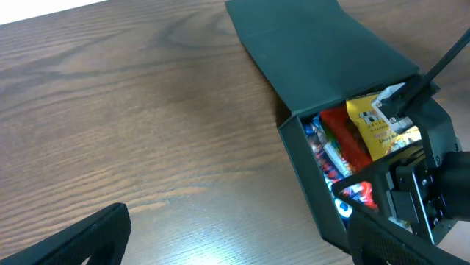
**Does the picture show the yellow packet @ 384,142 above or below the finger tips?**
above

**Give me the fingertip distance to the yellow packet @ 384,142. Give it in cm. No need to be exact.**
29

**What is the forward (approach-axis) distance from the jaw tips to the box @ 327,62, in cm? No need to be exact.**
29

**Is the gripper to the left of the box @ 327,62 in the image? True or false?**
true

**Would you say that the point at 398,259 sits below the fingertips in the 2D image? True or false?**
true

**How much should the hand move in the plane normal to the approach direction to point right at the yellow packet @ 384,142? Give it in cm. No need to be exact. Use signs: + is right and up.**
(20, -8)

